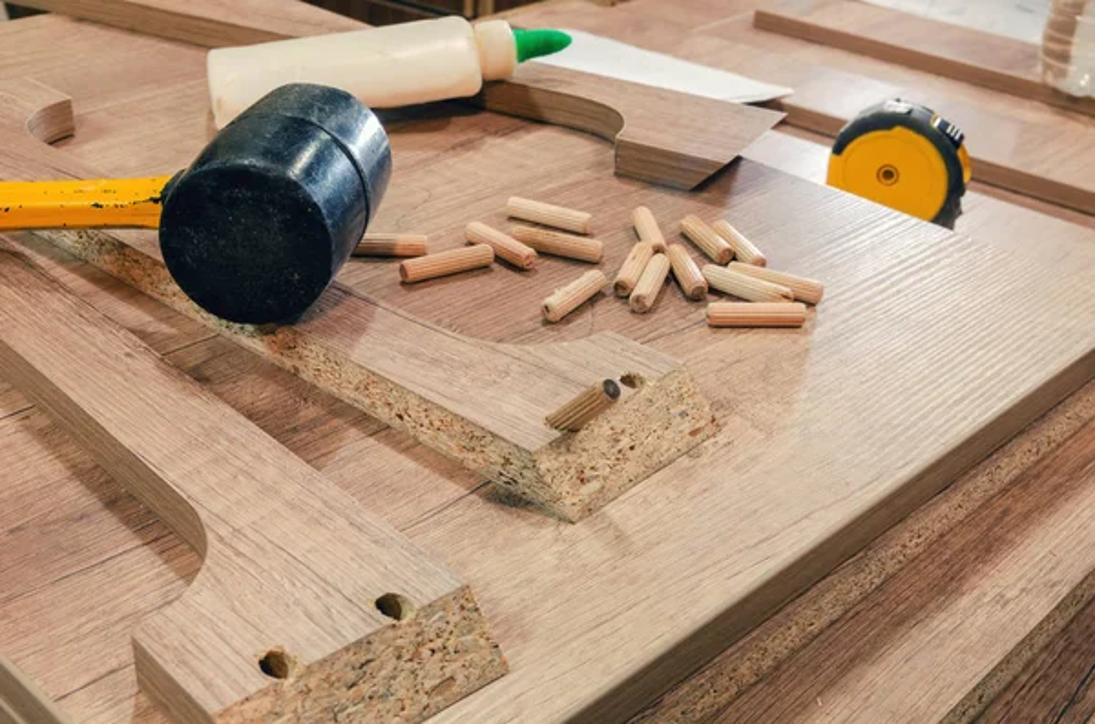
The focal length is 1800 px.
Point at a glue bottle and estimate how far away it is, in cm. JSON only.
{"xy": [378, 64], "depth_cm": 84.8}
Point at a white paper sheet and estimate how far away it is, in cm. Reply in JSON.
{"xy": [657, 70], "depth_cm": 98.4}
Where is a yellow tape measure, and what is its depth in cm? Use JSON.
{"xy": [904, 161], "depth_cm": 84.9}
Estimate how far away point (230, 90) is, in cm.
82.7
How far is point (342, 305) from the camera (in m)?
0.69
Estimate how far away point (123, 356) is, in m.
0.66
